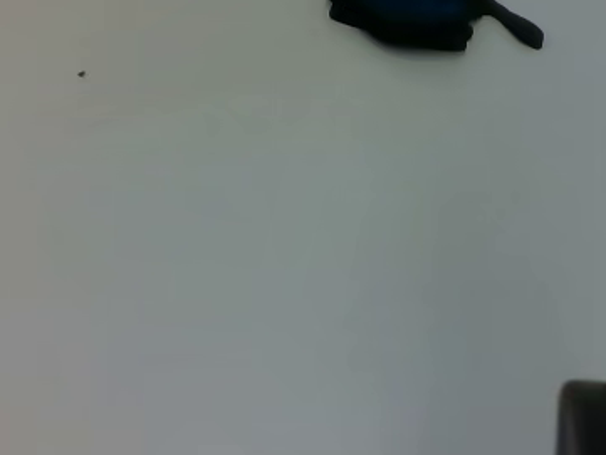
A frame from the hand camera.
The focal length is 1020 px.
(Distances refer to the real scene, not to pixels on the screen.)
Distance (the point at <227, 245>, the point at <541, 113>):
19.0 centimetres.
Distance (the point at <566, 378>, the point at <4, 175>):
31.2 centimetres.
Distance (the point at <67, 173>, the point at <177, 304>):
10.2 centimetres.
nearer item, the point at <566, 378> vs the point at <541, 113>:
The point at <566, 378>.
the point at <15, 49> distance from lens:
60.2 centimetres.
the point at <177, 304> depth:
51.8 centimetres.
